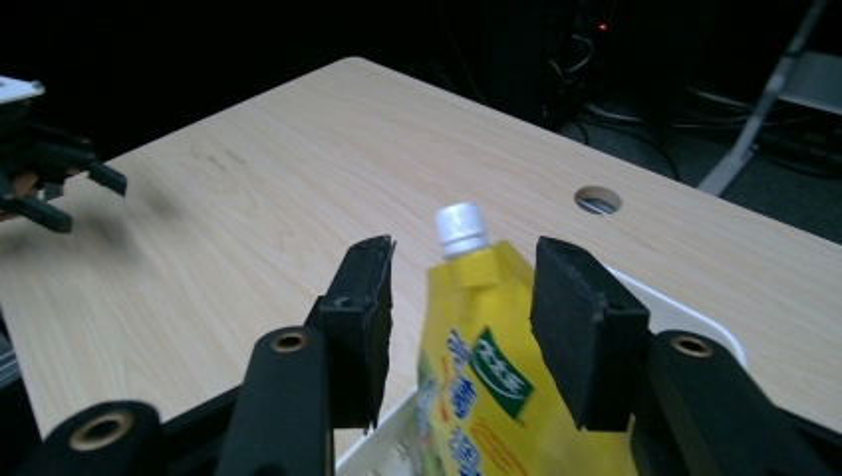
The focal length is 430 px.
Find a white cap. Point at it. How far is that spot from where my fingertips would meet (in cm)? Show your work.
Where the fingertips would meet: at (454, 271), depth ~ 11.2 cm
White cap: at (463, 237), depth ~ 17.5 cm
Forward = object depth - fingertip depth = 17.5 - 11.2 = 6.3 cm
Right of the fingertips ~ 0.9 cm
Down from the fingertips ~ -0.9 cm
Distance = sqrt(forward**2 + right**2 + down**2) = sqrt(6.3**2 + 0.9**2 + (-0.9)**2) = 6.4 cm
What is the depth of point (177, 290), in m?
0.428
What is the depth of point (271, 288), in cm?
41.8
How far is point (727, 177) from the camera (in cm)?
141.4
